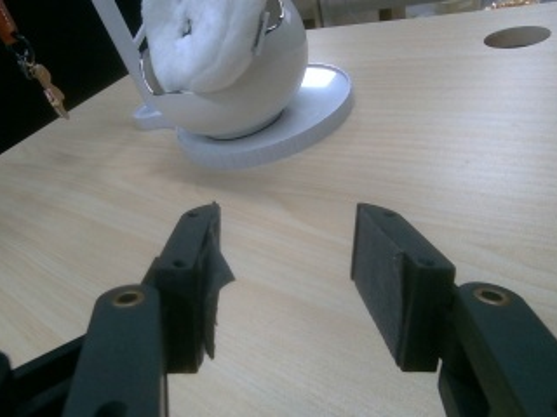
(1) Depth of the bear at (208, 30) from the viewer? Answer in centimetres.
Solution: 22.5
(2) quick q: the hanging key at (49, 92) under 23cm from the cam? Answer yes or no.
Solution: No
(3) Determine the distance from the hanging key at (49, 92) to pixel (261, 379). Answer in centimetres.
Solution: 34.4
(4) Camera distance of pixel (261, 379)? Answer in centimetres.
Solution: 16.4
